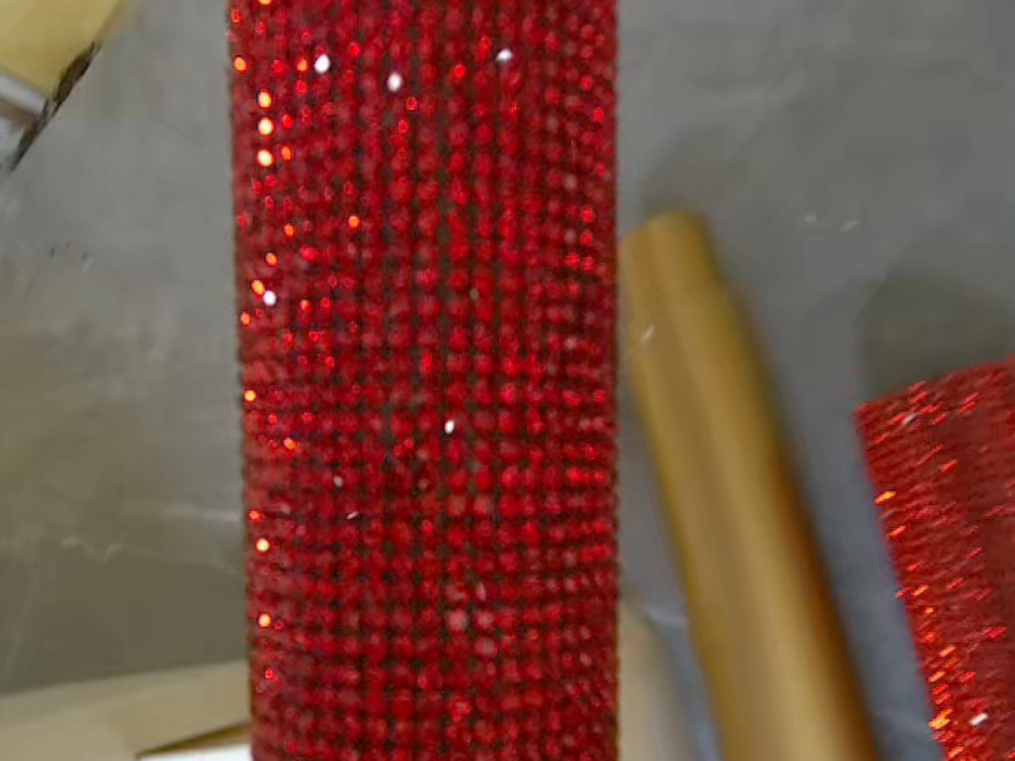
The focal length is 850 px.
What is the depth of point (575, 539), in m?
0.07
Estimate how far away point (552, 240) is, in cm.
6.9
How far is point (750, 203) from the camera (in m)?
0.21
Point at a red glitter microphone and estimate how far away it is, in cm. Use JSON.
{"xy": [423, 307], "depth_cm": 6.6}
